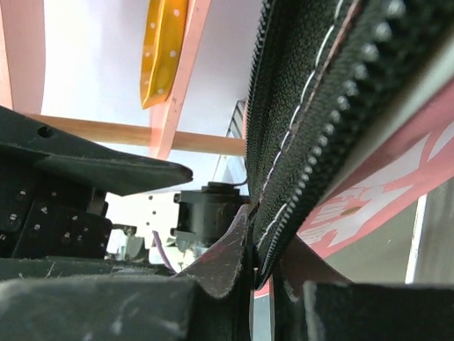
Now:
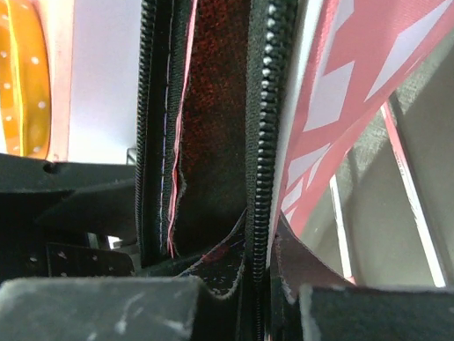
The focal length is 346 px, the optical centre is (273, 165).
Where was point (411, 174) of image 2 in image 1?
out of view
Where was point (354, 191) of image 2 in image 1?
[442, 219]
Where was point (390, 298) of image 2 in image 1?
on the gripper
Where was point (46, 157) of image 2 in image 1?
[166, 99]
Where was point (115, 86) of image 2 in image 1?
[241, 40]
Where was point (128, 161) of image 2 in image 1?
[235, 112]
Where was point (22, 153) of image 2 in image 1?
[148, 92]
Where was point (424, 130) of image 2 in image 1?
out of view
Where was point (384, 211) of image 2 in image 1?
out of view
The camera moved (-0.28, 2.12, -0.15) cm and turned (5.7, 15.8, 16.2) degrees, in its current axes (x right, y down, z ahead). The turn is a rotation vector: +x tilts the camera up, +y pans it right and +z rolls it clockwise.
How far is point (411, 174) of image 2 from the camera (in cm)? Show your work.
Same point in image 1: out of view, so can't triangulate
Depth ≈ 26.9 cm
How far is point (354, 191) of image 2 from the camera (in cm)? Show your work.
Same point in image 1: (442, 219)
Lens distortion: small
With the camera's turn undone = (442, 219) rotated by (-5.7, -15.8, -16.2) degrees = (350, 215)
Shift in y = 215 - 191 = 24 px
Pixels from centre = 215 - 165 = 50 px
Depth = (focal length · move down - pixels from centre · move ahead) / shift = (346 · 2.12 - 50 · (-0.15)) / 24 = (733.52 - (-7.5)) / 24 = 741.02 / 24 = 30.9 cm
